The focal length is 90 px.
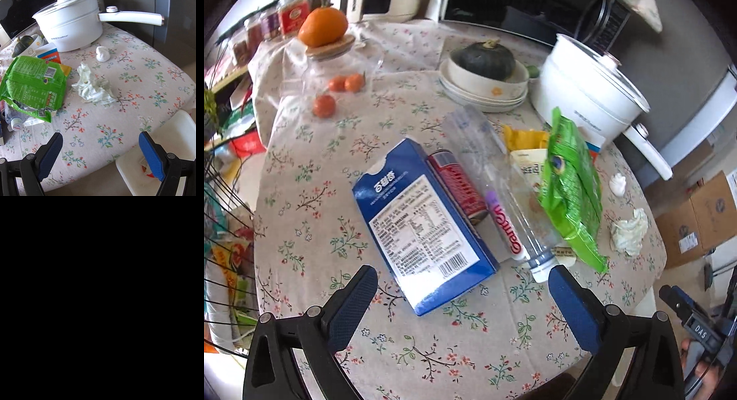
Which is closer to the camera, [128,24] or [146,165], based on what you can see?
[146,165]

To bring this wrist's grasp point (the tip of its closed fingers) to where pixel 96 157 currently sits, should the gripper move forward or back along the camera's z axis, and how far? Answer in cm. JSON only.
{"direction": "forward", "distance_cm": 3.9}

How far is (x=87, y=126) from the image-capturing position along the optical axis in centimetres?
20.1

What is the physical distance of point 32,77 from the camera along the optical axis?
0.21 m

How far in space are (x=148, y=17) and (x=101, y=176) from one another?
63.5 cm

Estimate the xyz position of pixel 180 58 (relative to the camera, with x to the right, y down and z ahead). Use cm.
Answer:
(45.2, -22.2, 43.0)

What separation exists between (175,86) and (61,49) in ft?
1.18

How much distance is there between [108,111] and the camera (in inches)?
8.20

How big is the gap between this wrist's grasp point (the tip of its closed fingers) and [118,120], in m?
0.07

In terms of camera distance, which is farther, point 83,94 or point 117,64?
point 117,64

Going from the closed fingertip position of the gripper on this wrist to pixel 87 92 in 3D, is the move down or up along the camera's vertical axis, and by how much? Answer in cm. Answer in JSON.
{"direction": "up", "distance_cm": 5.0}

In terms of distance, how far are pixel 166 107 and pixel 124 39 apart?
273mm

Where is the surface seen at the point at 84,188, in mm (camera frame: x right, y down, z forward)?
(-69, 429, 370)

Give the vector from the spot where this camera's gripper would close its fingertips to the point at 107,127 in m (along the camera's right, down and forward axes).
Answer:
(0.013, 0.014, 0.064)

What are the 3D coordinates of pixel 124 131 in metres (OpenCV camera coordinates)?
(0.047, 0.059, 0.181)

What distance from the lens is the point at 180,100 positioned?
17.9 cm

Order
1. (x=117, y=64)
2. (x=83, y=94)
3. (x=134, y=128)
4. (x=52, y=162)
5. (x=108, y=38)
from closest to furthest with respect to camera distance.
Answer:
(x=52, y=162), (x=134, y=128), (x=83, y=94), (x=117, y=64), (x=108, y=38)

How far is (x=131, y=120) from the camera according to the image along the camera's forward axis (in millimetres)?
188

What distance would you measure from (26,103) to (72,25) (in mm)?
244

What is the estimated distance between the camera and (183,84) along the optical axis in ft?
0.64

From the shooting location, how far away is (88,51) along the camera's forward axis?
330 mm

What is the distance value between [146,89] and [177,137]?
0.20 metres

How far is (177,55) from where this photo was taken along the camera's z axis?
0.41m

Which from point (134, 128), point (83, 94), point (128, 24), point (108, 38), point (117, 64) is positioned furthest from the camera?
point (128, 24)

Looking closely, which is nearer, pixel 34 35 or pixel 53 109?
pixel 53 109

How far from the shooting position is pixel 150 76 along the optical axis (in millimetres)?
227

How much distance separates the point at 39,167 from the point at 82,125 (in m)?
0.15
